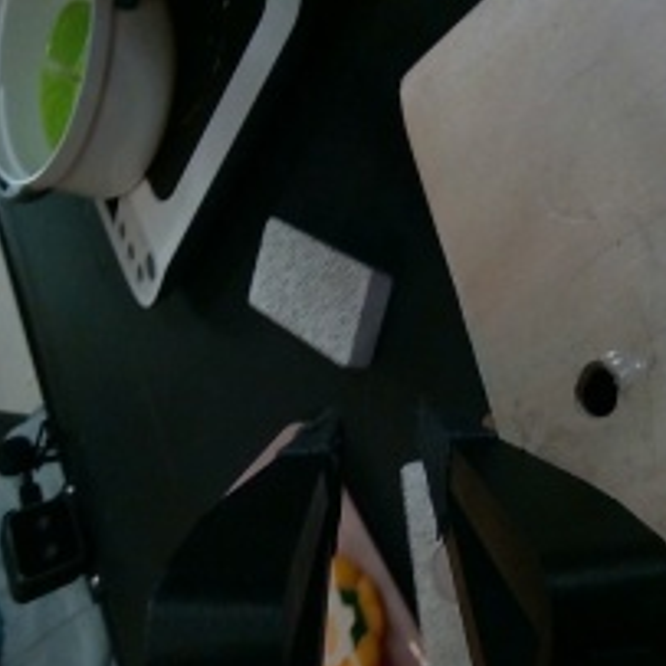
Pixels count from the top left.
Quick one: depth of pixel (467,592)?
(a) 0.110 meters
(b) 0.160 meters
(a) 0.110 meters
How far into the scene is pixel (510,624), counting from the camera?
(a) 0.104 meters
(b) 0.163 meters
(a) 0.104 meters
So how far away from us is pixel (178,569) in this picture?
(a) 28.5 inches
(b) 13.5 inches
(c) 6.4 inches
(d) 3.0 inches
(d) 3.0 inches
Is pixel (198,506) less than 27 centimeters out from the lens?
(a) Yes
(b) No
(b) No
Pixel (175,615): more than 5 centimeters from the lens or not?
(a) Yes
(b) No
(a) Yes
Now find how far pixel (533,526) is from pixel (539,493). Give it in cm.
0.9 centimeters
